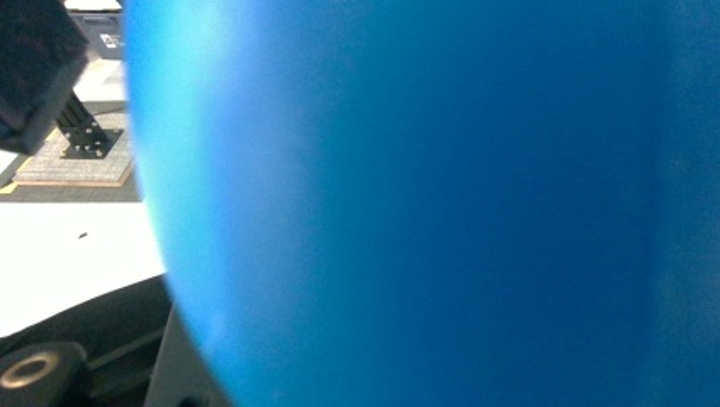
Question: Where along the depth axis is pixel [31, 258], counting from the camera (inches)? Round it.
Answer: 45

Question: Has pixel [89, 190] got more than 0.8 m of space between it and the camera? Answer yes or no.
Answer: yes

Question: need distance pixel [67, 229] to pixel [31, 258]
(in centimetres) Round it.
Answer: 12

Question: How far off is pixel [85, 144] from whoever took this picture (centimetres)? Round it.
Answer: 147

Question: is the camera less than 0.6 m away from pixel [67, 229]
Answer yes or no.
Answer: no

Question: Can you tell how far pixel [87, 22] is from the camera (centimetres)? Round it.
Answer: 190

